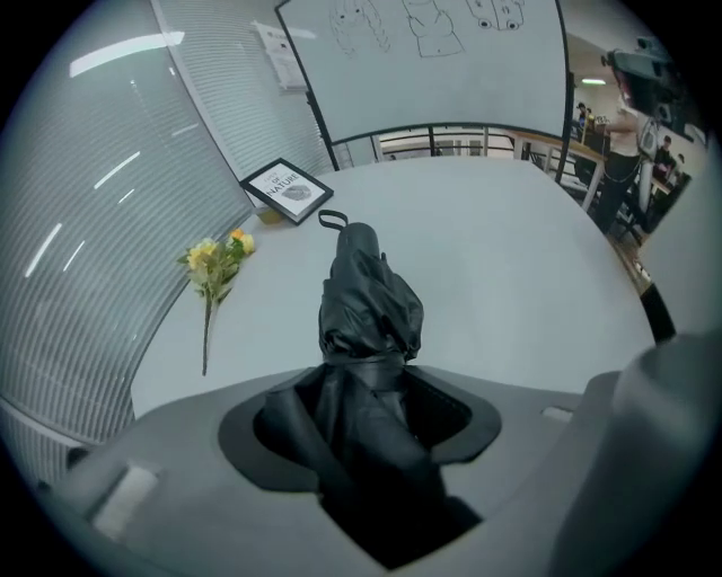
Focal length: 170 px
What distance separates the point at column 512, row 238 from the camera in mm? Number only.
195
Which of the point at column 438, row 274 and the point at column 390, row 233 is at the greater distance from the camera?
point at column 390, row 233
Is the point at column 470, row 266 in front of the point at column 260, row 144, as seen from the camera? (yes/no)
Yes
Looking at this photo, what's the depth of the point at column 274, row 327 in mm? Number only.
212
